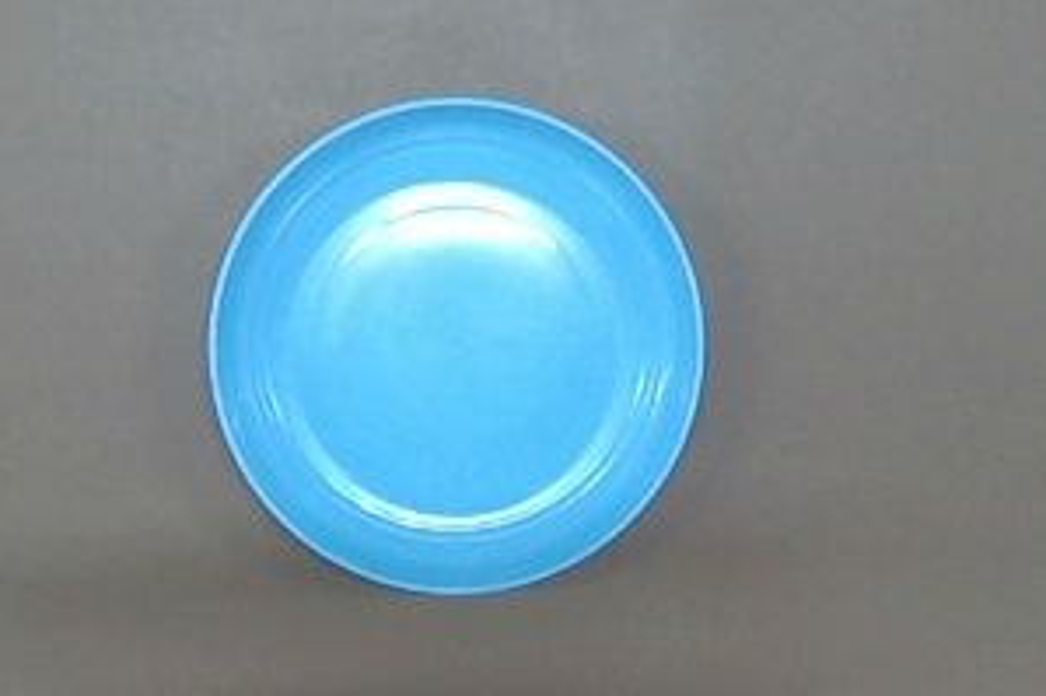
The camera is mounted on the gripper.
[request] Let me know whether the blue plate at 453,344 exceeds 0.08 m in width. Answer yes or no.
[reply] yes
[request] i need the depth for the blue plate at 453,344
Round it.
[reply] ~0.56 m
